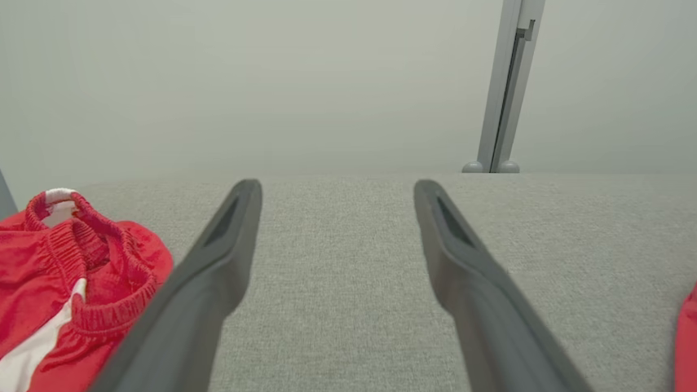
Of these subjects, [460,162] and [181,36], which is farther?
[460,162]

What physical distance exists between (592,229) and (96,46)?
77.9 cm

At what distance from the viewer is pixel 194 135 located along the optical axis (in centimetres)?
74.8

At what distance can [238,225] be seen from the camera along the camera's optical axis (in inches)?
3.45

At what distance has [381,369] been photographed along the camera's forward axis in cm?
24.1

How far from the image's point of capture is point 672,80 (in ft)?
2.232

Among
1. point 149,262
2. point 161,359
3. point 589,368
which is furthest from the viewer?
point 149,262

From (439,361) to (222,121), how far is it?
24.19 inches

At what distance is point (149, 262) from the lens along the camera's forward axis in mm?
310

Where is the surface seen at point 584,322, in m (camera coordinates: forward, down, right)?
(0.268, 0.084, 0.156)

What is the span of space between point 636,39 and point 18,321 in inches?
34.44

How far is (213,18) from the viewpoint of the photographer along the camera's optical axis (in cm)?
63.9

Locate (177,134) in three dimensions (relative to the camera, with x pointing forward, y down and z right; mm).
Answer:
(748, -116, -325)

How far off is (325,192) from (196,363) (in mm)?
366

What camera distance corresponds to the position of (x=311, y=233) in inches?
14.07

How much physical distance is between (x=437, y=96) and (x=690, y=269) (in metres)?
0.471

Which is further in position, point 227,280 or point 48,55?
point 48,55

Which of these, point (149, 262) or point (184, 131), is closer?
point (149, 262)

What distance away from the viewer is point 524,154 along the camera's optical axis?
768 millimetres

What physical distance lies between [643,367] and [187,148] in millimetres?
740

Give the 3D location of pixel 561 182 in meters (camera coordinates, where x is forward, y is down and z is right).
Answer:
(0.452, -0.015, 0.242)

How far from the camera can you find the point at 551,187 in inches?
17.30

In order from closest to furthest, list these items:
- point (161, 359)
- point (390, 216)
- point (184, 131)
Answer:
point (161, 359) → point (390, 216) → point (184, 131)
